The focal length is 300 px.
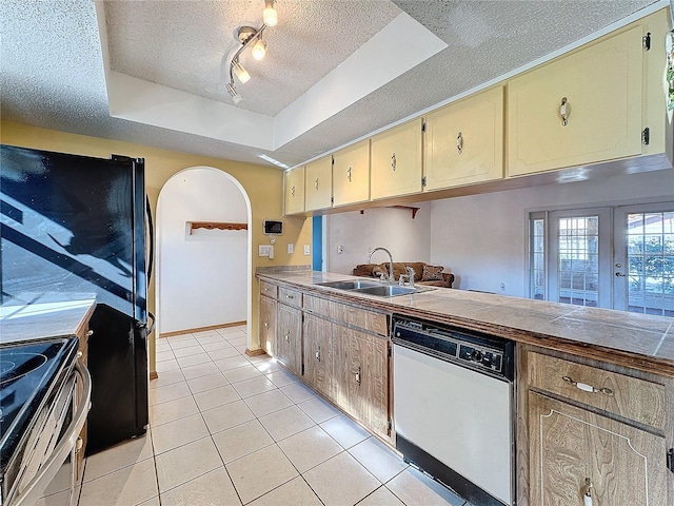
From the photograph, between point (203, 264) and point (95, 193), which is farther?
point (203, 264)

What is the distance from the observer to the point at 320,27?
5.49 feet

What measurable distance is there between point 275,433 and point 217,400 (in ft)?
2.32

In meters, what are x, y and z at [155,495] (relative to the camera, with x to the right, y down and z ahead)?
(-0.90, 1.21, 1.49)

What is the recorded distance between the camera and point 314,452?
5.92ft

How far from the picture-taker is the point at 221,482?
1576mm

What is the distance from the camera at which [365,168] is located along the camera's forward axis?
2465 mm

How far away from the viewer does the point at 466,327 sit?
1.36m

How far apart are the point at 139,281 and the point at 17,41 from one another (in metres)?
1.30

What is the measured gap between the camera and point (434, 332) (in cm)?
150

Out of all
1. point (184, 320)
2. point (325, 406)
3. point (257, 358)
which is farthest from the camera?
point (184, 320)

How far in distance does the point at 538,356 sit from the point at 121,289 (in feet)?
7.36

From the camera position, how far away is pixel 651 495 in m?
0.92

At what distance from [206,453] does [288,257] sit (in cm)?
221

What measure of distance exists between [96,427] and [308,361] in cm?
141

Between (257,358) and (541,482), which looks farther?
(257,358)

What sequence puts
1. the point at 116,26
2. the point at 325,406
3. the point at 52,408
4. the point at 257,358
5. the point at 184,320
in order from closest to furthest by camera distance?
the point at 52,408
the point at 116,26
the point at 325,406
the point at 257,358
the point at 184,320

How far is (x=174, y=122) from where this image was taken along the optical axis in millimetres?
2367

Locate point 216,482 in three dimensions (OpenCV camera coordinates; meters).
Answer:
(-0.63, 1.20, 1.58)

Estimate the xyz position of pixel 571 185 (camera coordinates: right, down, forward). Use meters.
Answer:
(3.89, -1.13, 4.98)

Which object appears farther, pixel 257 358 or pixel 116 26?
pixel 257 358

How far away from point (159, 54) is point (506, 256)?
20.3ft

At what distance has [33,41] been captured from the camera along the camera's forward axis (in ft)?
4.54
